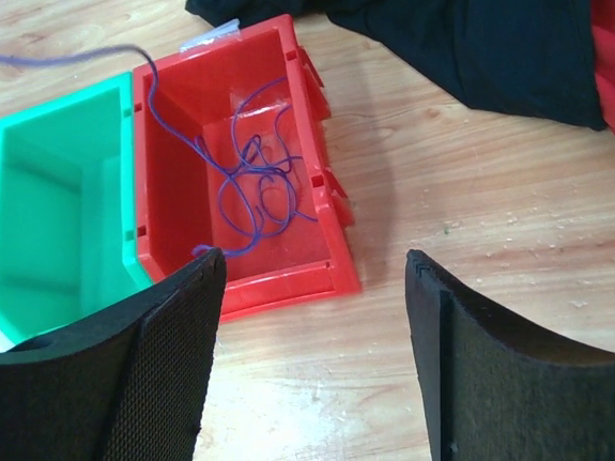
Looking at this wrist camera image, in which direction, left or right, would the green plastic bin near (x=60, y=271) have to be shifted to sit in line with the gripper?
right
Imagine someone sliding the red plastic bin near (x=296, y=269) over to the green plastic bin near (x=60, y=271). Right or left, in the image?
left
